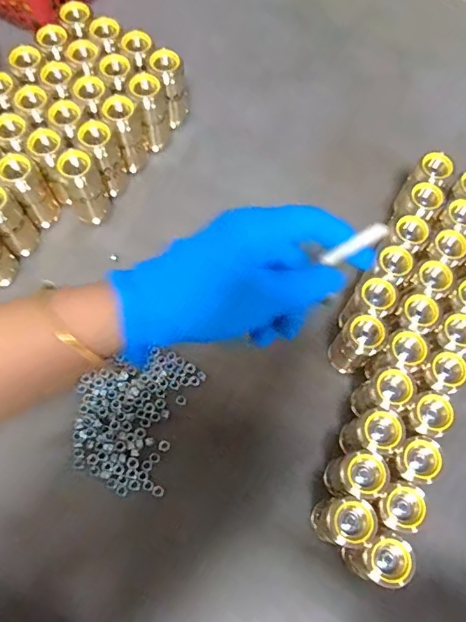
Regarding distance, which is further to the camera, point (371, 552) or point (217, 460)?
point (217, 460)

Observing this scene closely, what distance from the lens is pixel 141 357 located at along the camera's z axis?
247 mm

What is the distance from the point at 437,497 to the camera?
34.7 cm

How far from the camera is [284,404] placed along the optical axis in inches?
14.74

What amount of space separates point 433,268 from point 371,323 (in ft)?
0.23

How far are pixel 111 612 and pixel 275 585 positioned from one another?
12.0cm

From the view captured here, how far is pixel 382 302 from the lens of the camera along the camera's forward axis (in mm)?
352

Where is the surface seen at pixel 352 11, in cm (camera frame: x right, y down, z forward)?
(12.1, -30.0, 49.6)

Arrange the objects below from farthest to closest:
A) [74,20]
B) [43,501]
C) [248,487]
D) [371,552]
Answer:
[74,20] → [248,487] → [43,501] → [371,552]

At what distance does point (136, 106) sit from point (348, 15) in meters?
0.25

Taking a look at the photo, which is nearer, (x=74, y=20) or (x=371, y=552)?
(x=371, y=552)

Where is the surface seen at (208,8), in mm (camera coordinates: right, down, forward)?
(-24, -305, 507)

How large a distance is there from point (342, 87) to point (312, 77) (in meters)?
0.03

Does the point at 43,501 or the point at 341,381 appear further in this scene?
the point at 341,381

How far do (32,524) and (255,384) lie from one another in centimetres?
19.0

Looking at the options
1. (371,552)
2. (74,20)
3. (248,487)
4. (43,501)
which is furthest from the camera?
(74,20)

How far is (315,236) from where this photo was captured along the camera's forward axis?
0.881 feet

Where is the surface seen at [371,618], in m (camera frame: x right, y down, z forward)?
(0.101, 0.224, 0.316)

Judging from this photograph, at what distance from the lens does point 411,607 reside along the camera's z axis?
0.31m

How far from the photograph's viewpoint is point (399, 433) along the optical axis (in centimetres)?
30.6

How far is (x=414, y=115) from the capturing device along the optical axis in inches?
18.85

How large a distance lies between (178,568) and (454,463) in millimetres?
229

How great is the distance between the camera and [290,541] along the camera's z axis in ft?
1.14
